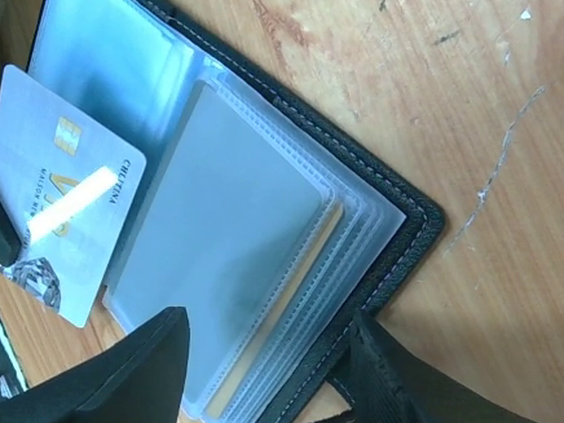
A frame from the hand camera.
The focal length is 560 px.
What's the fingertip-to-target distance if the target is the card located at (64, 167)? approx. 8.6 centimetres
